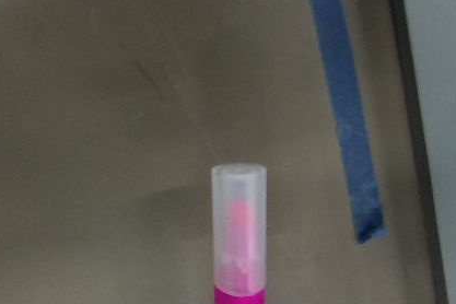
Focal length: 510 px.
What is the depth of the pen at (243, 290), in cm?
14.3
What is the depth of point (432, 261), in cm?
17.6
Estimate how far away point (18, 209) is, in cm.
17.3
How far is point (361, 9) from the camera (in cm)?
16.1
